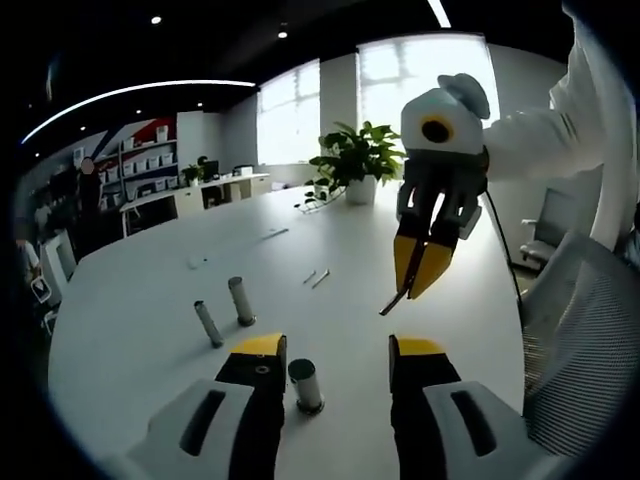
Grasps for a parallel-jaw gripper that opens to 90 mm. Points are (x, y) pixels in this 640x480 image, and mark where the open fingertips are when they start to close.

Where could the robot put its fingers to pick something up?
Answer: [[225, 304], [255, 296]]

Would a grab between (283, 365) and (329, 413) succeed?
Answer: Yes

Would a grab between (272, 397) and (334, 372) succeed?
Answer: Yes

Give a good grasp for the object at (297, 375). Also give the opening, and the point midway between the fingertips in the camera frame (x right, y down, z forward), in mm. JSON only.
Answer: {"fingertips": [[280, 391], [331, 383]], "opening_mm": 41, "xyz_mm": [-22, 114, 139]}

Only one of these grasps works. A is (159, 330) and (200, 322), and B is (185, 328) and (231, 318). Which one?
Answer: B

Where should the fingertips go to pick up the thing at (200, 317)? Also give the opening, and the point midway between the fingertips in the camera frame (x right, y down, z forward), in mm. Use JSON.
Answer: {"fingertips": [[205, 341], [211, 309]], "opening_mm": 55, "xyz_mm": [-142, 91, 198]}

